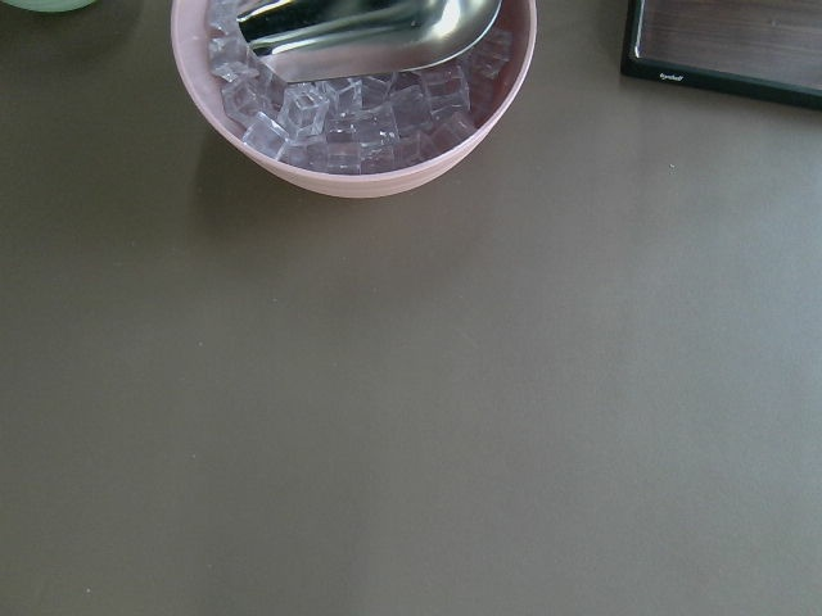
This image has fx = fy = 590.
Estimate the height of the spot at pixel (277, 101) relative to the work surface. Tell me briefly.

Its height is 6.4 centimeters.

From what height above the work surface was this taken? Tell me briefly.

It's 37.3 centimeters up.

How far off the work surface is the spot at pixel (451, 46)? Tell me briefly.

It's 9.0 centimeters up.

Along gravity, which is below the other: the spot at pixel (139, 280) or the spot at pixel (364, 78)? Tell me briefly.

It's the spot at pixel (139, 280).

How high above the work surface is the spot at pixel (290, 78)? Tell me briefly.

It's 7.0 centimeters up.

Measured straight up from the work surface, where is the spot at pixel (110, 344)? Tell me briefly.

It's 0.0 centimeters up.

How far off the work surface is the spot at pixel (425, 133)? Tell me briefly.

It's 6.5 centimeters up.

